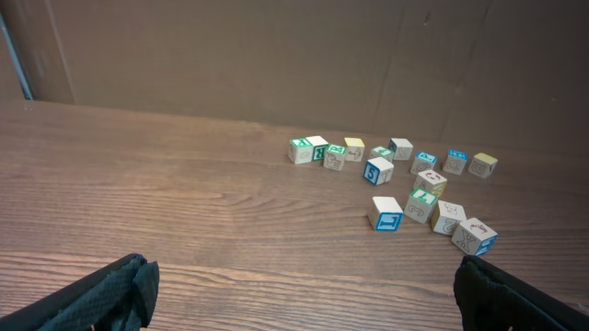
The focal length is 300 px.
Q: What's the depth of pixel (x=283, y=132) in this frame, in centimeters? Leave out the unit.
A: 58.7
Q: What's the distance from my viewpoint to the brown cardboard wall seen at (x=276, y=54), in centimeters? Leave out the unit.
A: 57.0
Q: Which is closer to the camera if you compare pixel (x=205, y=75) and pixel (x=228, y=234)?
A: pixel (x=228, y=234)
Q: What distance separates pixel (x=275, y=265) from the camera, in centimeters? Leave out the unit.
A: 30.6
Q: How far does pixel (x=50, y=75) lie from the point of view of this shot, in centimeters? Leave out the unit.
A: 63.3
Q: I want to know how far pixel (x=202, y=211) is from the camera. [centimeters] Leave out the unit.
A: 36.6
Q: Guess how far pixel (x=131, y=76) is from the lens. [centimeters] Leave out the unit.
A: 61.6
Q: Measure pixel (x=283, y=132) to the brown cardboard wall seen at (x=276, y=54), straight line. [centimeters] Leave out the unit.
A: 14.9
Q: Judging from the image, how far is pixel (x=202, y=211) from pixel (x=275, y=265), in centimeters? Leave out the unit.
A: 12.0
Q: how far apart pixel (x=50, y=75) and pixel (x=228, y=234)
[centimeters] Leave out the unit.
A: 60.3
